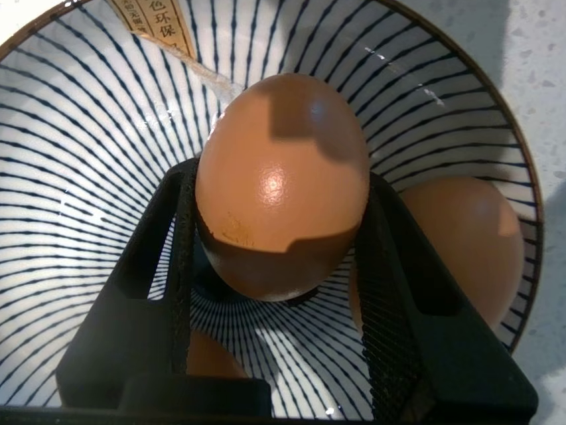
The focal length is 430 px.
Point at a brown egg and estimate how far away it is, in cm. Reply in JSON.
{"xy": [283, 160], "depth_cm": 9.4}
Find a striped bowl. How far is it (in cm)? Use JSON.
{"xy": [83, 110], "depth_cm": 12.5}
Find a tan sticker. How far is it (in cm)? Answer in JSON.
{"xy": [144, 6], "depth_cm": 10.6}
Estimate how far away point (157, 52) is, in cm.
12.0
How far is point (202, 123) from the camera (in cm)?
13.6
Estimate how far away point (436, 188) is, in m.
0.122
